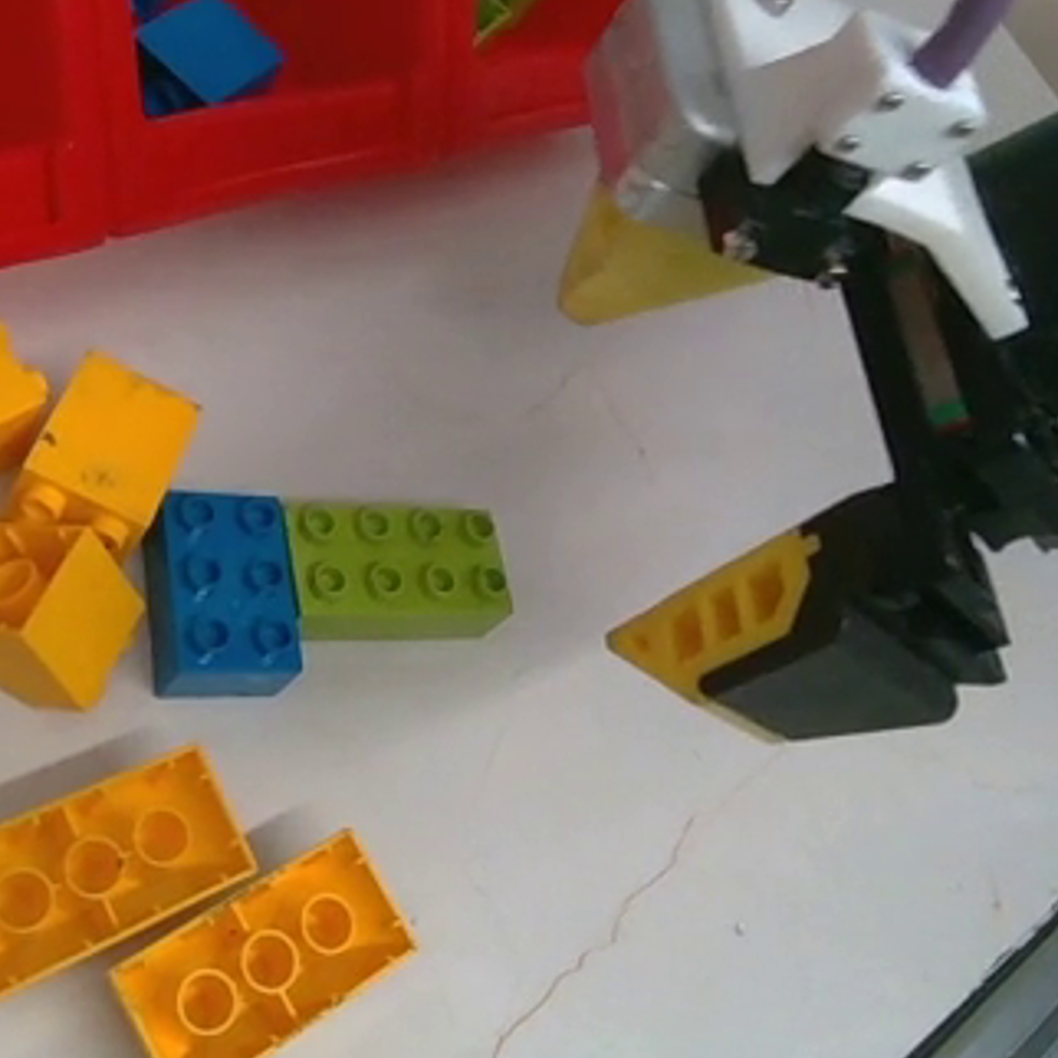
Prompt: Is the blue lego at (221,596) narrow enough for gripper fingers that max out at 0.7in?
Response: no

Prompt: Is the green brick at (389,573) broader than 2in?
Response: no

Prompt: With the green brick at (389,573) as the goal, is the required motion of the blue lego at (221,596) to the left or to the right in the image?
Response: right

